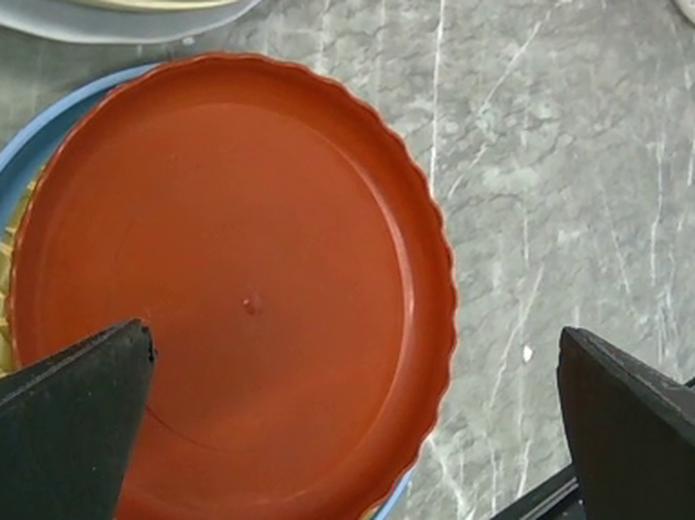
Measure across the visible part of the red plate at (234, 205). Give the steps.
Real size ≈ 17.1 cm
Edge pixels: (112, 94), (369, 509)
Apparent size = √((369 - 112)² + (509 - 94)²) = 488 px
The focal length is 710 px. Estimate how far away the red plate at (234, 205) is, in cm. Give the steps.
Distance from the camera = focal length × real size / apparent size = 710 × 17.1 / 488 = 24.9 cm
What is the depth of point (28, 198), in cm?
20.9
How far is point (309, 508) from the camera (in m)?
0.259
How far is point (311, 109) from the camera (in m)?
0.275
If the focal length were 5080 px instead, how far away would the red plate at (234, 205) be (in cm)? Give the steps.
Distance from the camera = focal length × real size / apparent size = 5080 × 17.1 / 488 = 178.0 cm
